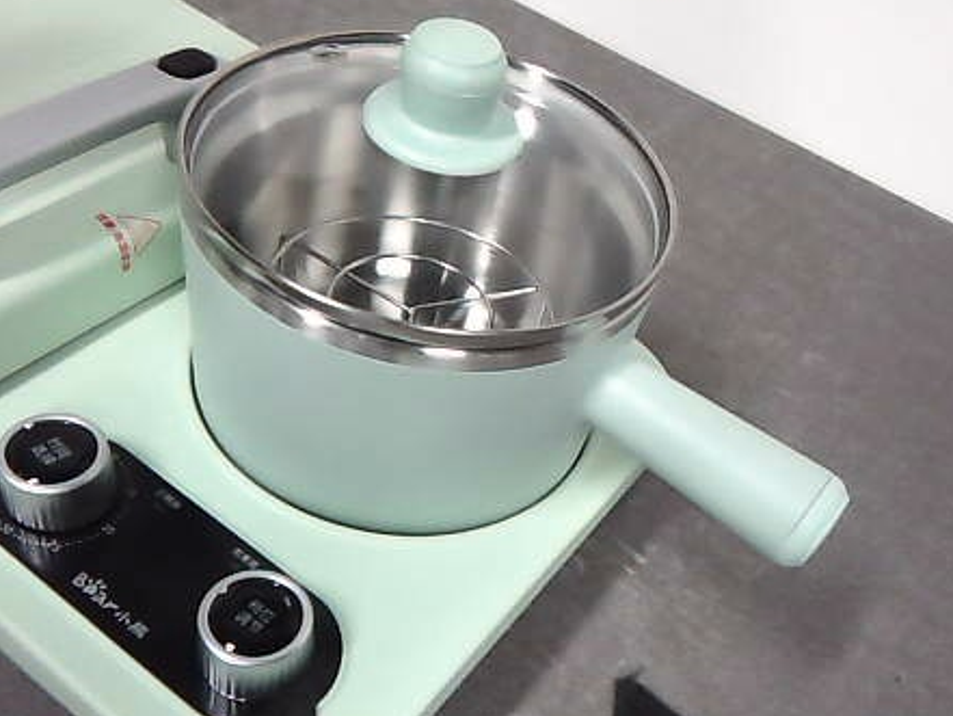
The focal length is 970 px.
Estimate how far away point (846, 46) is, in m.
0.621
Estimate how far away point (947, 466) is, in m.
0.485
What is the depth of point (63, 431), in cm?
30.6
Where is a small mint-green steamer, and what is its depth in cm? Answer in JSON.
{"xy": [428, 230], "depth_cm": 36.6}
